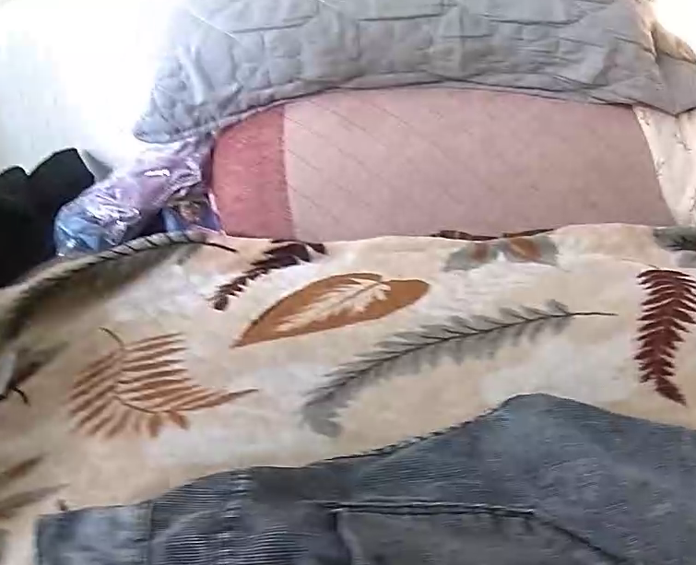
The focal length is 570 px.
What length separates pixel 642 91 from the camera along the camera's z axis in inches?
22.13

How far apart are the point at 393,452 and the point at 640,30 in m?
0.557

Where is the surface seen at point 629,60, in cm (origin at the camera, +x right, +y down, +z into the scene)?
(29.7, -27.0, 54.7)

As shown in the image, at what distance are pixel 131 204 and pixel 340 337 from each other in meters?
0.362

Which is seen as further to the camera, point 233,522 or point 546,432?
point 546,432

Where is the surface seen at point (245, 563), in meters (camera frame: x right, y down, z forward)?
(-0.041, 0.105, 0.195)

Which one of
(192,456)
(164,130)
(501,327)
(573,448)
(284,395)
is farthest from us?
(164,130)

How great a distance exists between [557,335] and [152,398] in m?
0.308

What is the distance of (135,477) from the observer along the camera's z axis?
31.5 cm

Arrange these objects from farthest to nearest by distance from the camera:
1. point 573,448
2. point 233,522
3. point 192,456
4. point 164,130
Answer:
1. point 164,130
2. point 192,456
3. point 573,448
4. point 233,522

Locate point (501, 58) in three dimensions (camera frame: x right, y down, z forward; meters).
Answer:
(0.159, -0.257, 0.580)

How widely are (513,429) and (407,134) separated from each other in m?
0.413

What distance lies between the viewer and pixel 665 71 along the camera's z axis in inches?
22.63

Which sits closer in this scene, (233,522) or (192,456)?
(233,522)

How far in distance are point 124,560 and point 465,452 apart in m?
0.176

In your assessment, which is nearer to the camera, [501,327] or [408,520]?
[408,520]

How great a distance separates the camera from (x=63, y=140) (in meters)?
0.903

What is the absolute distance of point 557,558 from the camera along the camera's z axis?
0.674 ft

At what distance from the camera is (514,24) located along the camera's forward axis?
21.97 inches

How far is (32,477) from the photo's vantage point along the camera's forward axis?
1.066ft

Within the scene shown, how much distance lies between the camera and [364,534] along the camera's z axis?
20.2 cm

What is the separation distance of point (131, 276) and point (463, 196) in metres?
0.364

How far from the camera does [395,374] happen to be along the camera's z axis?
385mm
